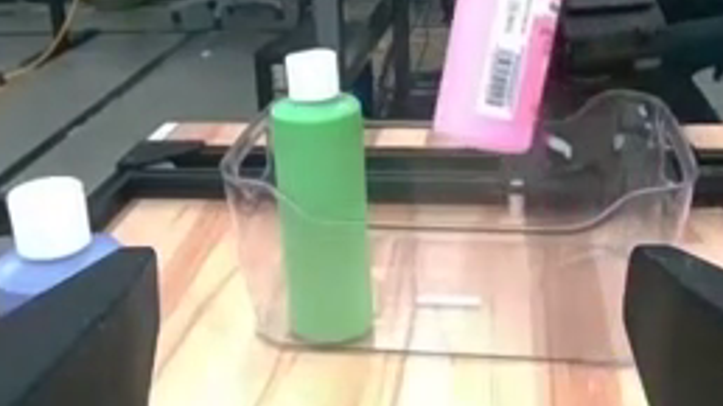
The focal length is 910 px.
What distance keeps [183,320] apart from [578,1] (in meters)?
0.343

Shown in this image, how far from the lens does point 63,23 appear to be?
459.1cm

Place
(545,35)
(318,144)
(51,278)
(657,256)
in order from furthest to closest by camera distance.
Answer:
(318,144)
(545,35)
(51,278)
(657,256)

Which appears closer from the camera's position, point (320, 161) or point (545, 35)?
point (545, 35)

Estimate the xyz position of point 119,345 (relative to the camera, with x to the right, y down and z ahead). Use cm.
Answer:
(-2.4, 1.4, 8.9)

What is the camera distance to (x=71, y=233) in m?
0.326

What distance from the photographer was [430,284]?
1.632ft

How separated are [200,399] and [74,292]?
41.0cm

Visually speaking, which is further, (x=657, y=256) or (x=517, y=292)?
(x=517, y=292)

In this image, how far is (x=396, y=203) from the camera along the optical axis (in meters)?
0.701

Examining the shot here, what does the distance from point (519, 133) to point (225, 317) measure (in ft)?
0.749

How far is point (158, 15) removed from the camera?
4.851 meters

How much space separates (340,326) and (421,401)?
66 millimetres

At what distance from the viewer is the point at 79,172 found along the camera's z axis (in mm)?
3004

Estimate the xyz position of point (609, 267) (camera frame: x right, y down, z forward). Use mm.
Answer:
(124, 32, 465)

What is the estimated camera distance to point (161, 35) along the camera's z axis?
4.654 m

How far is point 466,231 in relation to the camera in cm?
47.7

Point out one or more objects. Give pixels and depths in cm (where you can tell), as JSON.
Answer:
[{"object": "green bottle", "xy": [320, 222], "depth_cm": 48.8}, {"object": "clear bin", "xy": [601, 247]}]
